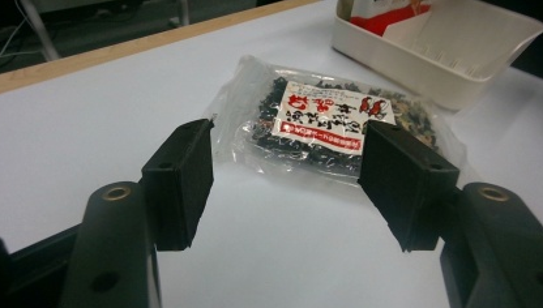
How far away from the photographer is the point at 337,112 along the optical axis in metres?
0.298

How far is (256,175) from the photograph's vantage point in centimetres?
26.1

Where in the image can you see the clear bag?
(333, 122)

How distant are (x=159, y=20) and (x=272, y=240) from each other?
206.4 cm

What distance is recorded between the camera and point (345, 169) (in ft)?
0.843

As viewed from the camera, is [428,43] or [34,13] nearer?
[428,43]

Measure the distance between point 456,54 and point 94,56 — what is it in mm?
525

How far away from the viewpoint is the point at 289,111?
0.293 meters

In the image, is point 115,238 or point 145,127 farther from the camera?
point 145,127

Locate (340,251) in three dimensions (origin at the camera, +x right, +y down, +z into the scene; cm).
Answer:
(5.3, 7.6, 22.0)

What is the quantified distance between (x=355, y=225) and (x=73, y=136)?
27.3cm

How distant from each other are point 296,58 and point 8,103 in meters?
0.347

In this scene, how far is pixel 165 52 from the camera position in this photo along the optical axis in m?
0.389

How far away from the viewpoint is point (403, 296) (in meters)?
0.202

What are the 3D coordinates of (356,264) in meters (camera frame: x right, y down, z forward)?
(0.065, 0.083, 0.214)

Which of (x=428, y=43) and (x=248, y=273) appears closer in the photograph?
(x=248, y=273)

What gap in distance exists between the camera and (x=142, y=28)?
5.894 feet

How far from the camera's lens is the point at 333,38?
1.414 ft
